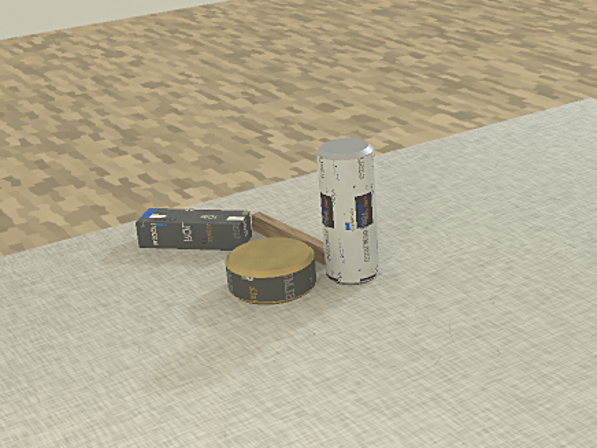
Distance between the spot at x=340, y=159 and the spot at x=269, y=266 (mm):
121
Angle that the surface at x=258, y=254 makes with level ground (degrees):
0
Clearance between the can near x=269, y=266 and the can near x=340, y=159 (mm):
10
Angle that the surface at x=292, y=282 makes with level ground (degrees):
90
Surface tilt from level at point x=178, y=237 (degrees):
90
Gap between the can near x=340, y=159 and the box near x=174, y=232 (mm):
110
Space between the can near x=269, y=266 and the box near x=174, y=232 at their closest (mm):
53
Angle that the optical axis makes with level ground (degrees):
23
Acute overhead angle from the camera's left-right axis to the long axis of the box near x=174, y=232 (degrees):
14
